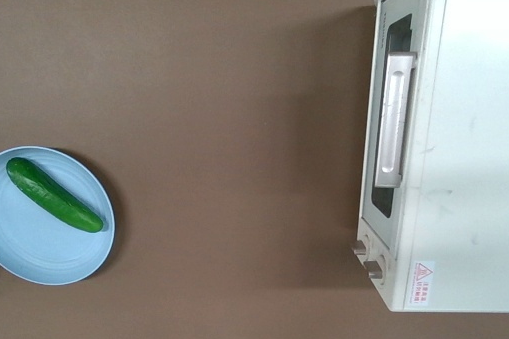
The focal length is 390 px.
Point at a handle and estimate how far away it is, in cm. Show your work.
Position in the image: (399, 66)
Opposite edges: (385, 187), (401, 52)
Apparent size = sqrt((401 - 385)^2 + (187 - 52)^2) = 136 px
Real size: about 13.3 cm
Distance from the camera = focal length * real size / apparent size = 390 * 13.3 / 136 = 38.1 cm
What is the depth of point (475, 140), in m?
0.375
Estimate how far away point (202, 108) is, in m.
0.568
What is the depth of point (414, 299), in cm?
43.1
